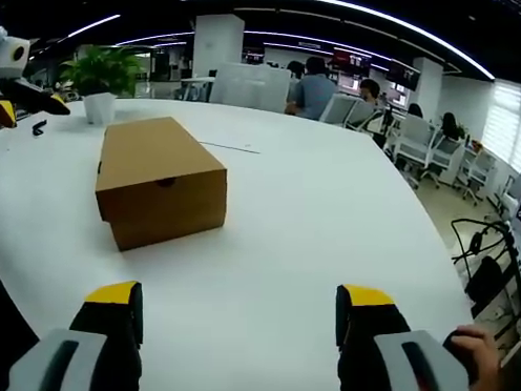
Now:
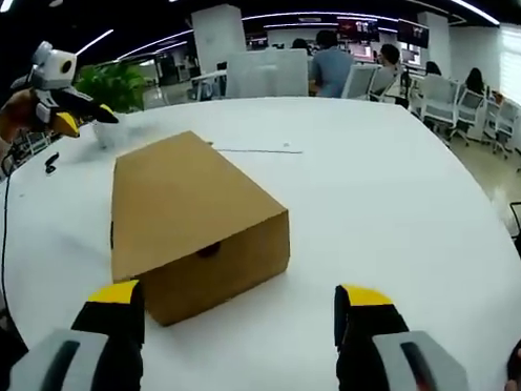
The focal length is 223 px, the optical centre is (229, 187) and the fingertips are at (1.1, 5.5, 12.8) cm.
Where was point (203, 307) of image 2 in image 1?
[153, 239]
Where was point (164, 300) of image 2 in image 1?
[121, 223]
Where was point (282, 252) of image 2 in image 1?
[220, 205]
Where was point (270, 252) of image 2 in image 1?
[212, 201]
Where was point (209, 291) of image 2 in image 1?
[159, 223]
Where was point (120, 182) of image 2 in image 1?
[110, 140]
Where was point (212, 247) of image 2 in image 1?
[168, 180]
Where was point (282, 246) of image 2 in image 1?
[220, 199]
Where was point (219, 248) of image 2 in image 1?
[173, 183]
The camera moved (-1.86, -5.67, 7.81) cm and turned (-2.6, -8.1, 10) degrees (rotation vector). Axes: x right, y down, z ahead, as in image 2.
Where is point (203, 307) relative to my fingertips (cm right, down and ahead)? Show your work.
In image 1: (153, 239)
Lens distortion: too large to triangulate
Depth ≈ 20.1 cm
Right of the camera ≈ -2.7 cm
Down from the camera ≈ 12.1 cm
Offset = (right, down, depth) - fingertips = (-2.7, 12.1, 20.1) - (1.1, 5.5, 12.8) = (-3.8, 6.6, 7.3) cm
Is that point where the fingertips would close? no
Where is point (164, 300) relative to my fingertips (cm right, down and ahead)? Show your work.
In image 1: (121, 223)
Lens distortion: too large to triangulate
Depth ≈ 17.1 cm
Right of the camera ≈ -5.7 cm
Down from the camera ≈ 9.9 cm
Offset = (right, down, depth) - fingertips = (-5.7, 9.9, 17.1) - (1.1, 5.5, 12.8) = (-6.8, 4.4, 4.3) cm
Is that point where the fingertips would close? no
